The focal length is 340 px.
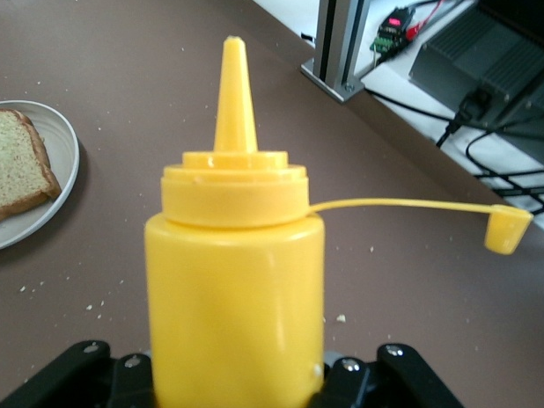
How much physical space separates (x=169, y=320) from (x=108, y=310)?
29.5cm

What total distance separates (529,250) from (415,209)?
0.392 feet

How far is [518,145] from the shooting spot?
400 mm

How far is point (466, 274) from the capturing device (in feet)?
1.108

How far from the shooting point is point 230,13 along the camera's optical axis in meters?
0.508

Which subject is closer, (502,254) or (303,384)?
(303,384)

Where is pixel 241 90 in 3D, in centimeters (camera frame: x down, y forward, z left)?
(-3.0, 9.1, 0.8)

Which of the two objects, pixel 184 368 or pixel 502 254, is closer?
pixel 184 368

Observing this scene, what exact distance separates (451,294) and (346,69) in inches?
10.96

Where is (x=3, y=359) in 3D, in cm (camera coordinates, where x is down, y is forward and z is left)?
(14.7, 31.8, 25.3)

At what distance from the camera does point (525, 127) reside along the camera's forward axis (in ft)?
1.187

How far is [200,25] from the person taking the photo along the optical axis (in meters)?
0.498

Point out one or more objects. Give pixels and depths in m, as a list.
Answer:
- yellow squeeze bottle [235, 295]: 0.079 m

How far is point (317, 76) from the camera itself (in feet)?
1.436

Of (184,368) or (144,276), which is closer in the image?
(184,368)

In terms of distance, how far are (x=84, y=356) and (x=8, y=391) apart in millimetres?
311

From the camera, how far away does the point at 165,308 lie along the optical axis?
8.3cm

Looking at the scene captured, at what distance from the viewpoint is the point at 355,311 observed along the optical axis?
1.070 ft
